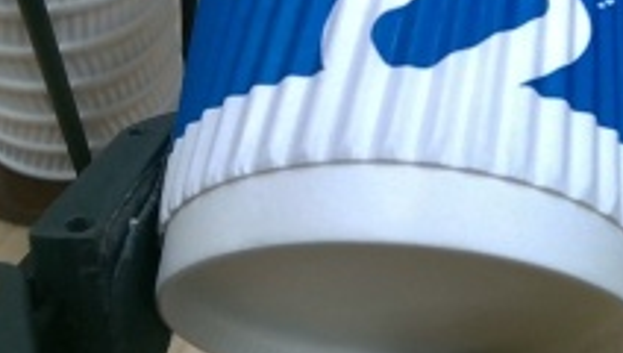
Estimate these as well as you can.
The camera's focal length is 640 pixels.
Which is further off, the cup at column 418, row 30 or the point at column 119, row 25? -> The point at column 119, row 25
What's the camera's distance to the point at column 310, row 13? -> 0.061 metres
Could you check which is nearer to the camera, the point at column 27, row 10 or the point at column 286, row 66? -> The point at column 286, row 66
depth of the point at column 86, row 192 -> 0.077 metres
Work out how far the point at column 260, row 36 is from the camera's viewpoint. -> 0.064 metres
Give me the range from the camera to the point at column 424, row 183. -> 0.053 metres
